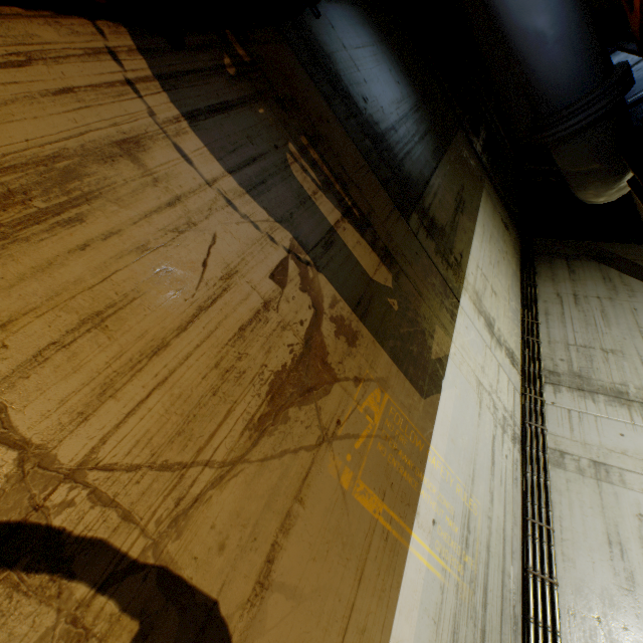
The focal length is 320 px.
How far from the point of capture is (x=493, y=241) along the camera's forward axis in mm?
7156

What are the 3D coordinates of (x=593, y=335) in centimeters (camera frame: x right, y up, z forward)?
(526, -26, 622)

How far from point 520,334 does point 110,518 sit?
7.09m

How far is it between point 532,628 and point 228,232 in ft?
15.6

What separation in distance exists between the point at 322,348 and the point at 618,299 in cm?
771

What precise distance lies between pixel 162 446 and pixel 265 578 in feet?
3.03

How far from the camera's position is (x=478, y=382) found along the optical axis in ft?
14.4

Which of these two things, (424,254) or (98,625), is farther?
(424,254)

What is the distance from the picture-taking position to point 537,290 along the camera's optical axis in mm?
7363

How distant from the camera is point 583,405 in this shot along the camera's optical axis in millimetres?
5133

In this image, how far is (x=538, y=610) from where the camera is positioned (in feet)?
11.0

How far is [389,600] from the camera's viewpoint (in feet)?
7.42

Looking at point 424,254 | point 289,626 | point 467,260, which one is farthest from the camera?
point 467,260

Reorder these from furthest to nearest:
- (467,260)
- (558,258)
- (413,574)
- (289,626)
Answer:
(558,258) → (467,260) → (413,574) → (289,626)

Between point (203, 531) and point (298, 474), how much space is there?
2.12 feet

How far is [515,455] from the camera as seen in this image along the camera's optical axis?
4.50 metres

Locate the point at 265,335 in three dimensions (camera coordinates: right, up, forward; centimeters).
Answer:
(-38, -9, 221)

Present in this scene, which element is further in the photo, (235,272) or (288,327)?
(288,327)

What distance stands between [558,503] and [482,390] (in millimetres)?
1660

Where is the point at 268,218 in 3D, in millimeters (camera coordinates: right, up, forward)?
(-421, 823, 2568)

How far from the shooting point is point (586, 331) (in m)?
6.32

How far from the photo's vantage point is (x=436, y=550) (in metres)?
2.76

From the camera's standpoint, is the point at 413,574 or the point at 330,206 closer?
the point at 413,574
